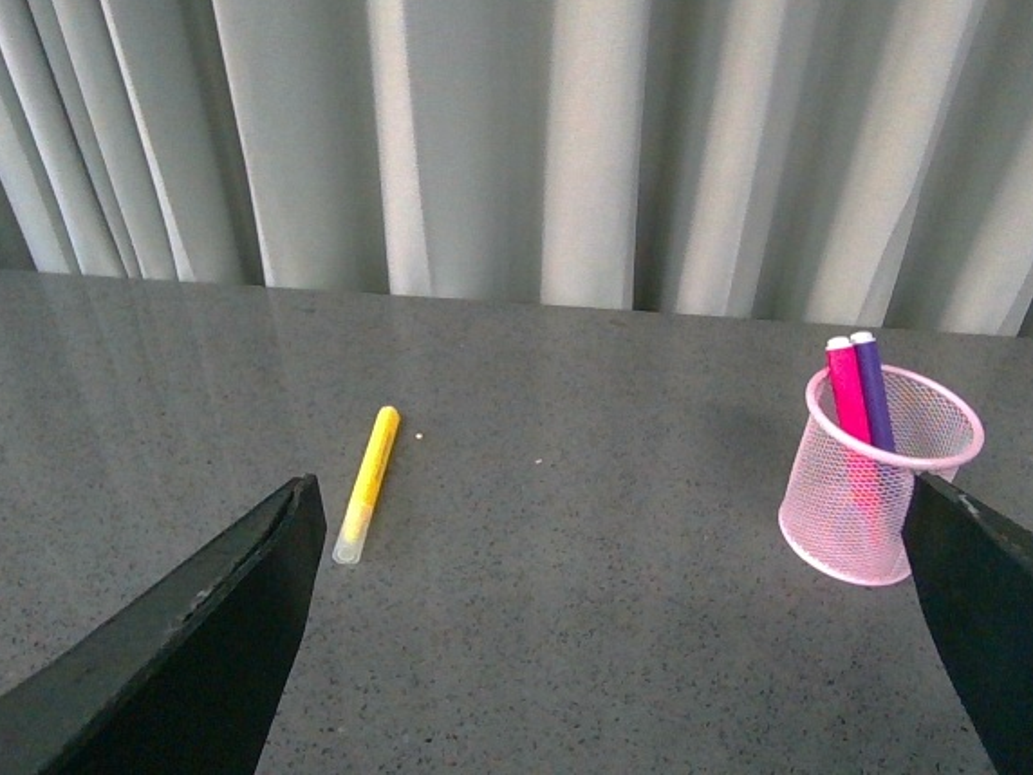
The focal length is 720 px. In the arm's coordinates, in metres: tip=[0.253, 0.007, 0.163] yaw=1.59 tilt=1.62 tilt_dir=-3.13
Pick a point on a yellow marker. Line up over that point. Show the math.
Yellow marker: pixel (365, 481)
Where the gripper would land: below the picture
Gap right in the picture ≈ -0.110 m
Gap up in the picture ≈ 0.281 m
Picture right, in the arm's axes = (cos(yaw), sin(yaw)) = (cos(1.59), sin(1.59)) = (-0.019, 1.000)
Picture up, in the arm's axes = (-sin(yaw), cos(yaw)) = (-1.000, -0.019)
Move = gap right · picture right + gap up · picture up = -0.110 · (-0.019, 1.000) + 0.281 · (-1.000, -0.019) = (-0.279, -0.115) m
Target = tip + move = (0.253, 0.007) + (-0.279, -0.115) = (-0.026, -0.108) m
Length of the move = √((-0.279)² + (-0.115)²) = 0.302 m
Lined up to begin with (within 0.02 m)? 0.302 ≥ 0.02, so no
